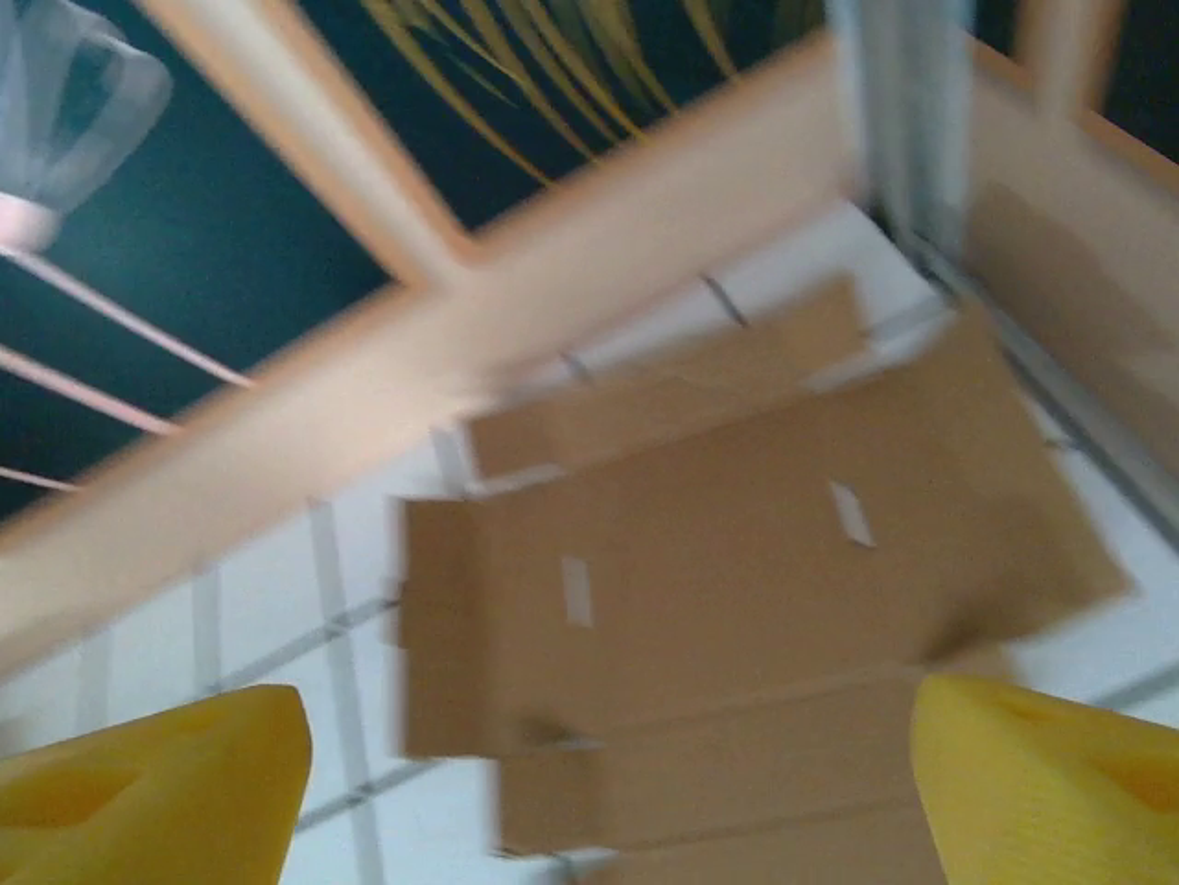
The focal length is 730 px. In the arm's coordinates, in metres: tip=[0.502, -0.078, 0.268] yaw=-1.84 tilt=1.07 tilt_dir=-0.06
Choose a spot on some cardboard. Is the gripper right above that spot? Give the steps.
Cardboard: at (693, 388)
Spot straight below the gripper: (835, 846)
Error right in the image ≈ -0.034 m
Error up in the image ≈ 0.230 m
Image right, in the arm's axes = (cos(yaw), sin(yaw)) = (cos(-1.84), sin(-1.84)) = (-0.266, -0.964)
Image up, in the arm's axes = (-sin(yaw), cos(yaw)) = (0.964, -0.266)
Move = error right · image right + error up · image up = -0.034 · (-0.266, -0.964) + 0.230 · (0.964, -0.266) = (0.231, -0.028) m
Goal = tip + move = (0.502, -0.078) + (0.231, -0.028) = (0.733, -0.106) m
Distance to move = √(0.231² + (-0.028)²) = 0.233 m
Lined up (within 0.02 m)? 0.233 ≥ 0.02, so no
